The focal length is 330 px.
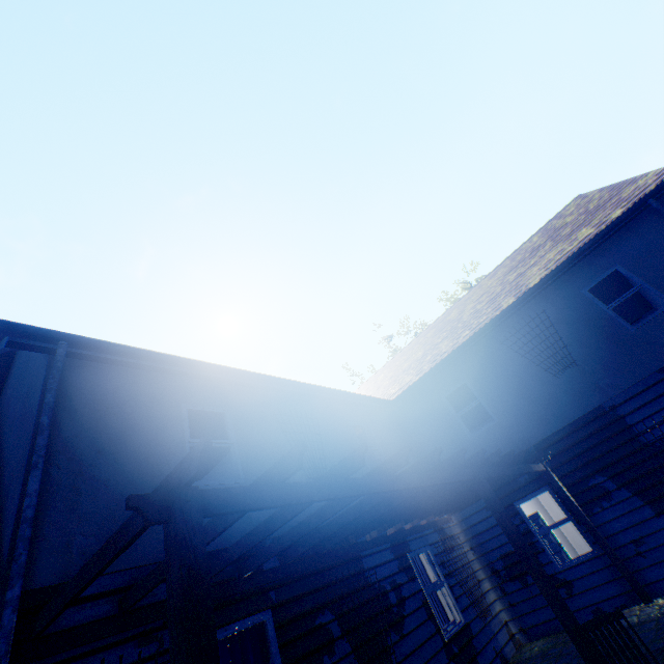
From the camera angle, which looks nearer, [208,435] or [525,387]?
[208,435]

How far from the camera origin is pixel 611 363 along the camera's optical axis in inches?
330

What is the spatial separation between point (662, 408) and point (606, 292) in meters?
10.6

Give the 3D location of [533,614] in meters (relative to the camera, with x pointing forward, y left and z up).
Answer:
(8.14, -4.95, -6.93)

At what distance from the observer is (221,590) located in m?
4.63

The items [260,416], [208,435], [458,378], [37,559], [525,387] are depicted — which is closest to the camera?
[37,559]

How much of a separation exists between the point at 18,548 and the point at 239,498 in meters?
3.24

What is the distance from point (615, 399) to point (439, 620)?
6.54 m

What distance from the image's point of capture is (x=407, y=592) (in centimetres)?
691

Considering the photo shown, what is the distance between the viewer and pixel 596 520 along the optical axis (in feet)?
25.7

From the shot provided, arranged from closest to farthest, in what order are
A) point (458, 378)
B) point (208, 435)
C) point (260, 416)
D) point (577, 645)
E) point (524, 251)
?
point (577, 645)
point (260, 416)
point (208, 435)
point (458, 378)
point (524, 251)

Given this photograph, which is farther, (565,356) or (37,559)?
(565,356)

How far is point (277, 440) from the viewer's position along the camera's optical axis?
739 centimetres

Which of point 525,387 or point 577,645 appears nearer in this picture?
point 577,645

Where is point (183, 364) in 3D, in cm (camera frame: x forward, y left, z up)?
(657, 294, -65)

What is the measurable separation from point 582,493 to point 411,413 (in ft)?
16.4

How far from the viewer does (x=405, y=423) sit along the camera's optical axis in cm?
1177

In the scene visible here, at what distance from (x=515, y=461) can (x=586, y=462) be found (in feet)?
8.88

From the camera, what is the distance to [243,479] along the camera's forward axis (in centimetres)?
611

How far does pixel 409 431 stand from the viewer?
1159 cm

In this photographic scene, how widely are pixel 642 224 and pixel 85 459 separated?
1308 cm

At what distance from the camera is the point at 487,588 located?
8828 millimetres

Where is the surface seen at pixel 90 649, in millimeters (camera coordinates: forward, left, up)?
(3506, 2547, -3358)
